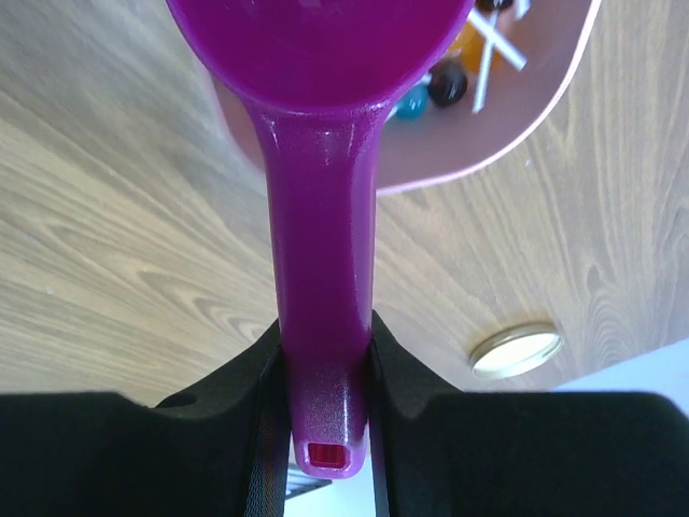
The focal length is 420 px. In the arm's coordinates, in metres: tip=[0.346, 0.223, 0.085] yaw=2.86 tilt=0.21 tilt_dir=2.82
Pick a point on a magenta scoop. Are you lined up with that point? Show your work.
Magenta scoop: pixel (319, 70)
Going straight down, the gripper lands at: (330, 316)
Error right in the image ≈ 0.001 m
Error up in the image ≈ 0.089 m
Image right, in the arm's axes = (cos(yaw), sin(yaw)) = (cos(2.86), sin(2.86)) = (-0.961, 0.278)
Image up, in the arm's axes = (-sin(yaw), cos(yaw)) = (-0.278, -0.961)
Move = error right * image right + error up * image up = 0.001 * (-0.961, 0.278) + 0.089 * (-0.278, -0.961) = (-0.026, -0.085) m
New position = tip + move = (0.346, 0.223) + (-0.026, -0.085) = (0.320, 0.138) m
Length of the move = sqrt((-0.026)^2 + (-0.085)^2) = 0.089 m
Lined up (within 0.02 m)? 0.089 >= 0.02, so no
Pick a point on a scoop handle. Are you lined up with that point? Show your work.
Scoop handle: pixel (321, 158)
Going straight down, the gripper lands at: (330, 316)
Error right in the image ≈ -0.001 m
Error up in the image ≈ 0.074 m
Image right, in the arm's axes = (cos(yaw), sin(yaw)) = (cos(2.86), sin(2.86)) = (-0.961, 0.278)
Image up, in the arm's axes = (-sin(yaw), cos(yaw)) = (-0.278, -0.961)
Move = error right * image right + error up * image up = -0.001 * (-0.961, 0.278) + 0.074 * (-0.278, -0.961) = (-0.020, -0.071) m
New position = tip + move = (0.346, 0.223) + (-0.020, -0.071) = (0.326, 0.152) m
Length of the move = sqrt((-0.020)^2 + (-0.071)^2) = 0.074 m
Lined up (within 0.02 m)? 0.074 >= 0.02, so no
